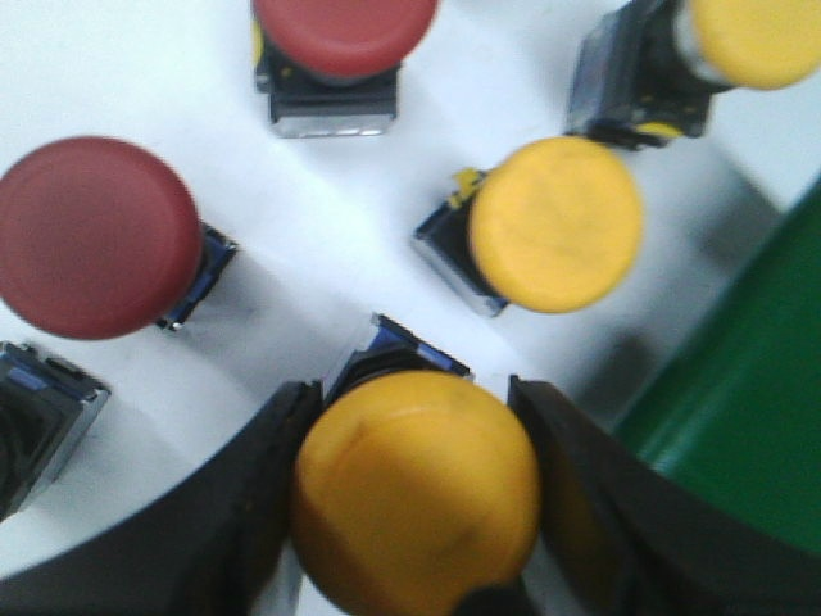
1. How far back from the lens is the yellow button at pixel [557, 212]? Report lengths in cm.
Maybe 13 cm.
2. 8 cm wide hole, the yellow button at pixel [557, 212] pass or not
yep
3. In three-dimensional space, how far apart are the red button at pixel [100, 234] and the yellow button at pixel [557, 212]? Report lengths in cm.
I'd say 9 cm.
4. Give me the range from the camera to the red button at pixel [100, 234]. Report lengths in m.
Somewhere near 0.12 m.
